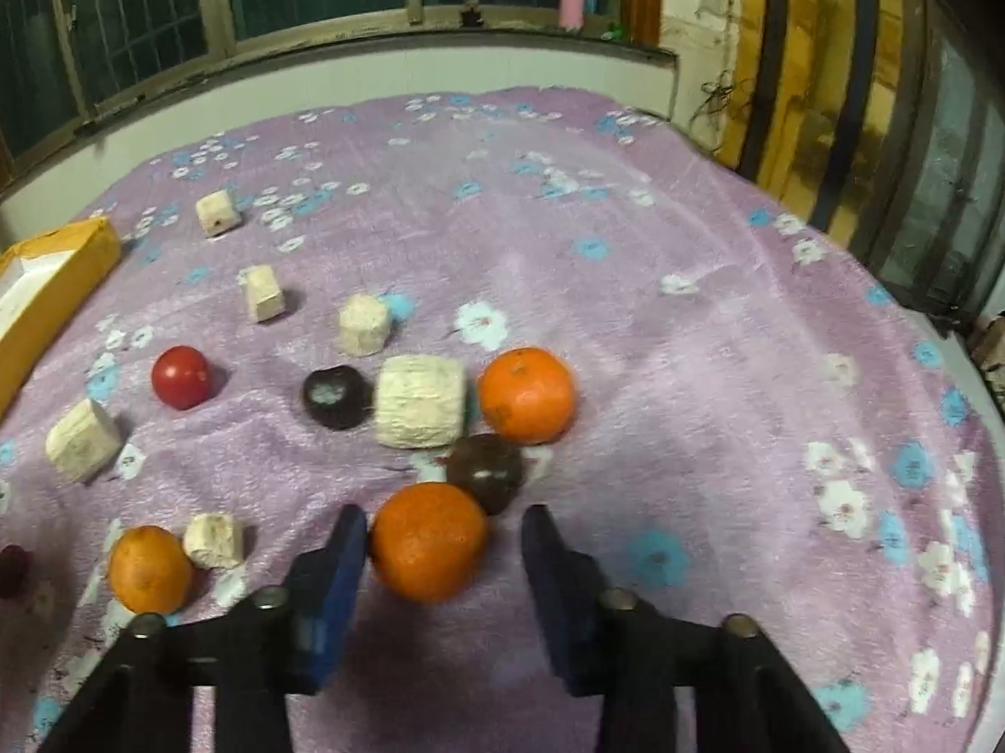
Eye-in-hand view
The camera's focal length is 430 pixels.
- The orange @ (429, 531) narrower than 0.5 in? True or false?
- false
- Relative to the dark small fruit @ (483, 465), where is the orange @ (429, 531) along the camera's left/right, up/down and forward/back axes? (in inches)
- 0.6 in left, 0.6 in down, 0.9 in back
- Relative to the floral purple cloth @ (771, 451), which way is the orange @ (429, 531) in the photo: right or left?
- left
